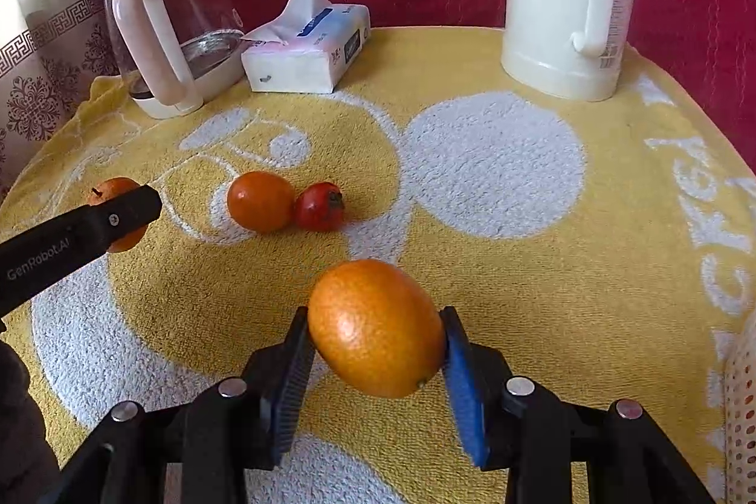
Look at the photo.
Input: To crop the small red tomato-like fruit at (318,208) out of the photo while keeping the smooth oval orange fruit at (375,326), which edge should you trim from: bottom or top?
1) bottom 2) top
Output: 2) top
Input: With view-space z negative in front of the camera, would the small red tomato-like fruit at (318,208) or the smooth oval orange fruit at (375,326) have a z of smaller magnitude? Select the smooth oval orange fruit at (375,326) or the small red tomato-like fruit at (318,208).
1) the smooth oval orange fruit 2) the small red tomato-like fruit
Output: 1) the smooth oval orange fruit
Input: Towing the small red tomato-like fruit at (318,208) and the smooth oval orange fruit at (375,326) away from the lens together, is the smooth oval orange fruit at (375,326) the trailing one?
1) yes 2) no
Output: 1) yes
